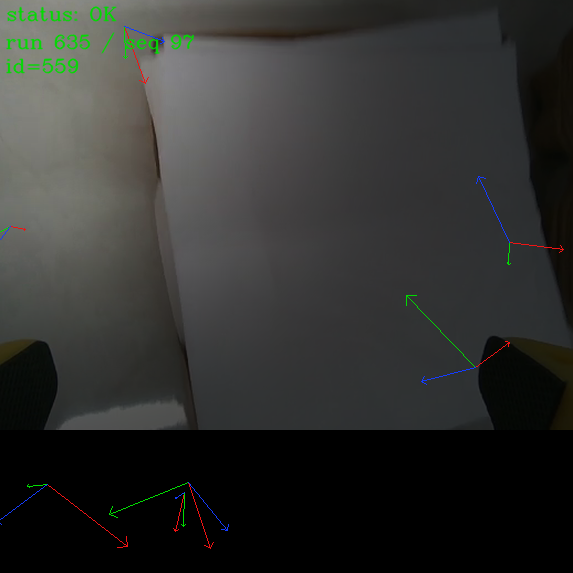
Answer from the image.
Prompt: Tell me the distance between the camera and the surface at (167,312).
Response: About 238 mm.

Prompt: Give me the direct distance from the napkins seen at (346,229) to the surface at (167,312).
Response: The distance is about 109 mm.

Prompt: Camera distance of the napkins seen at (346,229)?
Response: The depth is 211 mm.

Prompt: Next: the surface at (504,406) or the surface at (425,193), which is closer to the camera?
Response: The surface at (504,406) is the nearer one.

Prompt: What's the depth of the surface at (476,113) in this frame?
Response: Estimated at 233 mm.

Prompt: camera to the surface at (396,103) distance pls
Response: Around 218 mm.

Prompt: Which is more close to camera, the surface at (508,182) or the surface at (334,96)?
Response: It's the surface at (334,96).

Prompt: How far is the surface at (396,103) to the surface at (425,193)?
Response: Somewhere around 48 mm.

